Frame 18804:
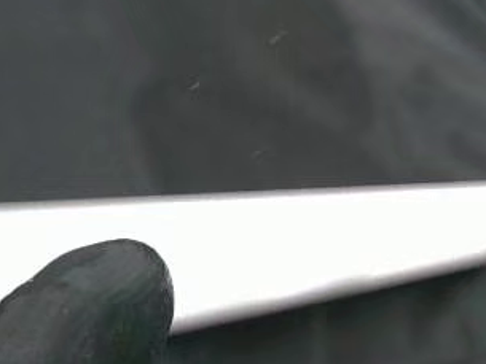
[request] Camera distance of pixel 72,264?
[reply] 84mm.
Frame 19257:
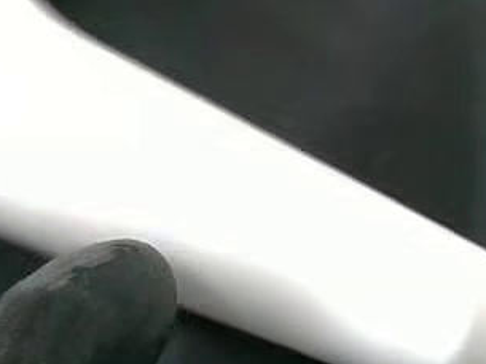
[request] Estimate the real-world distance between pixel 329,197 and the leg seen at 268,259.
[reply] 18mm.
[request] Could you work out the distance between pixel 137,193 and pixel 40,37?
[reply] 32mm.
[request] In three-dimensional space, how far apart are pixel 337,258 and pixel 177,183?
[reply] 31mm.
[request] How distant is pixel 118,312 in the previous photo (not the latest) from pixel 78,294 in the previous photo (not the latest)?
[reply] 6mm.
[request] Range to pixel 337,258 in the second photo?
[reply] 118mm.
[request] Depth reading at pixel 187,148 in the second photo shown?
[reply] 120mm.
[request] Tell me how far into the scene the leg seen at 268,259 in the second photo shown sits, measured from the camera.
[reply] 115mm.
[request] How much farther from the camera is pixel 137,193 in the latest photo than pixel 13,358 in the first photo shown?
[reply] 48mm.
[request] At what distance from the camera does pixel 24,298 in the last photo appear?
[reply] 74mm.
